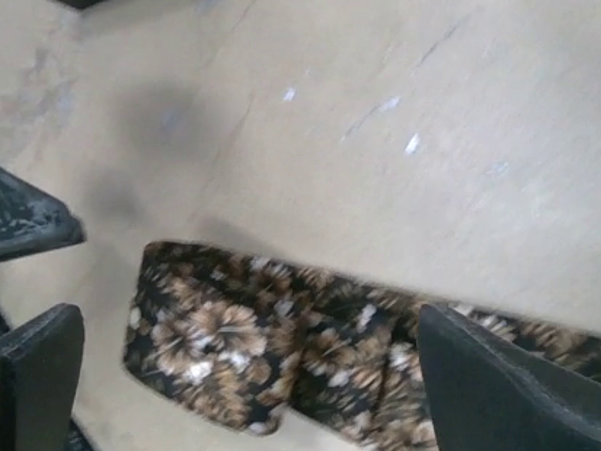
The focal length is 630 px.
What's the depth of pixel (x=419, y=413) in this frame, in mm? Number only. 233
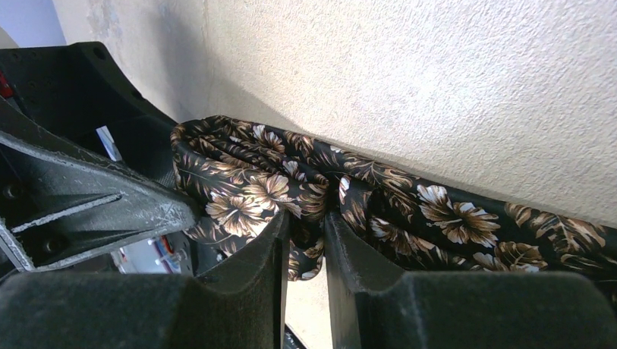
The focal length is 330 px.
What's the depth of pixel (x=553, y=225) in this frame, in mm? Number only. 81
